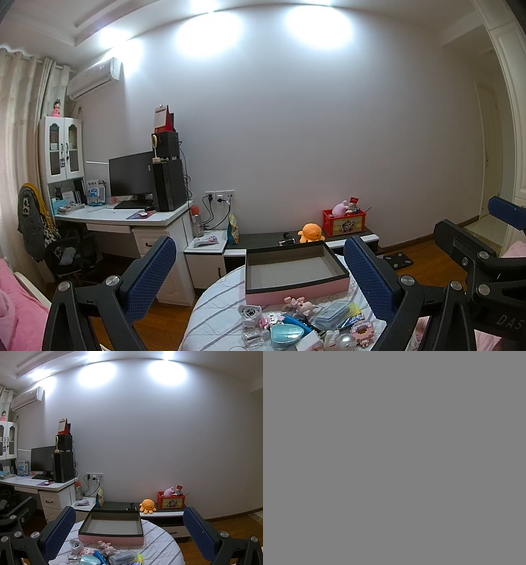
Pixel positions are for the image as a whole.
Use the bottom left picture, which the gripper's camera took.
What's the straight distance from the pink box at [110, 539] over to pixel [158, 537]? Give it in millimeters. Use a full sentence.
Measured in 3D, the distance from the pink box at [110, 539] to pixel [158, 537] is 221 mm.
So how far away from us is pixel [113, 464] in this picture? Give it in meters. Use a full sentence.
From the lens, pixel [113, 464] is about 1.664 m away.
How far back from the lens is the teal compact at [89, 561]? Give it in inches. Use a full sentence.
The camera sees the teal compact at [89, 561] at a depth of 12.2 in.
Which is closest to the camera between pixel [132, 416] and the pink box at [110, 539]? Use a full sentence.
Comparing pixel [132, 416] and the pink box at [110, 539], the smaller distance from the camera belongs to the pink box at [110, 539].
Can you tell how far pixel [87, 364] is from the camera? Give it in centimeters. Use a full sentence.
The estimated depth of pixel [87, 364] from the camera is 162.5 cm.
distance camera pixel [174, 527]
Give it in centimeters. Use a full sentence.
Pixel [174, 527] lies at roughly 125.6 cm from the camera.
